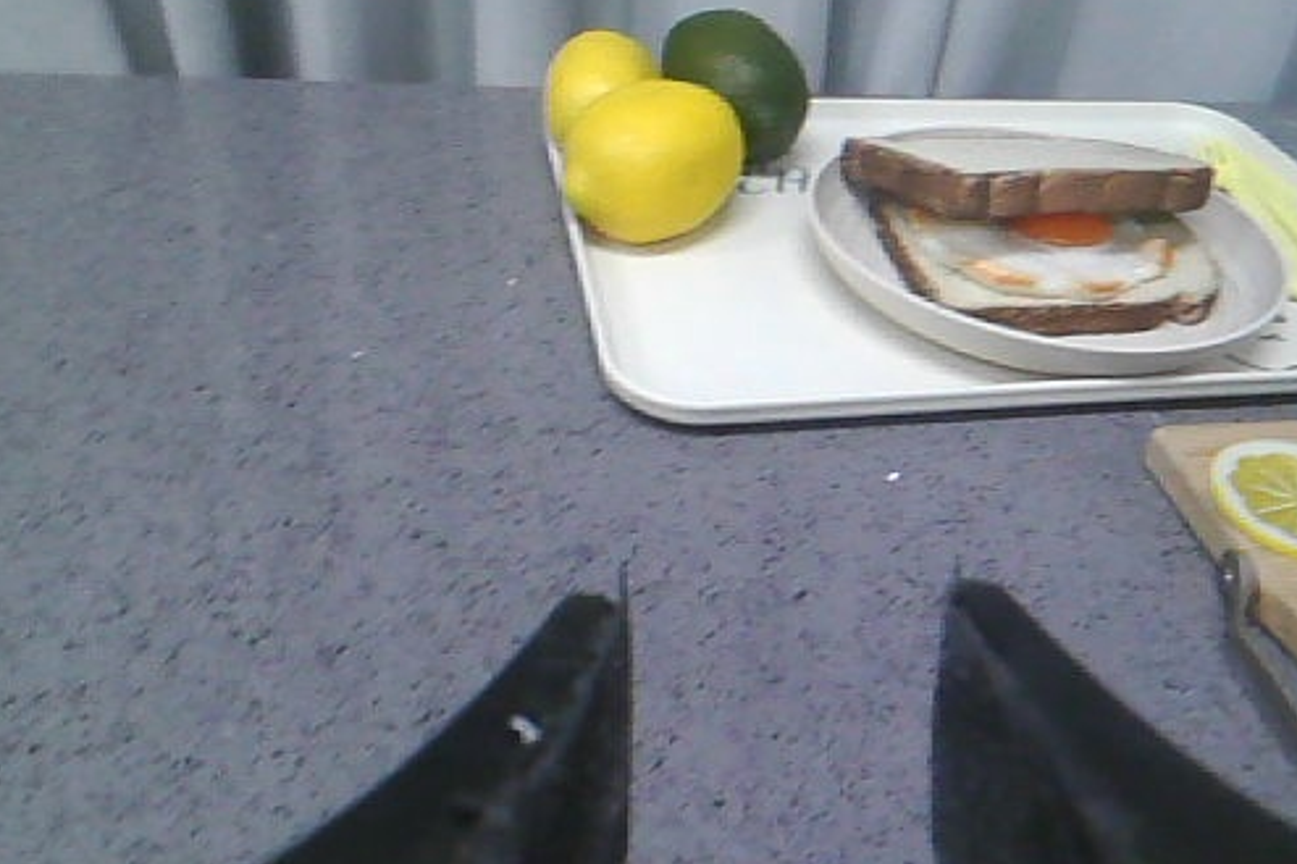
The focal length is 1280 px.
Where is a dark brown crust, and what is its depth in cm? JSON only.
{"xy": [996, 193], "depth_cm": 49.0}
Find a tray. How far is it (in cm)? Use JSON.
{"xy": [728, 324], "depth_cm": 49.6}
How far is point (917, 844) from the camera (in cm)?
30.9
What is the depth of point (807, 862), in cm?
30.1
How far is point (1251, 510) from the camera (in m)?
0.401
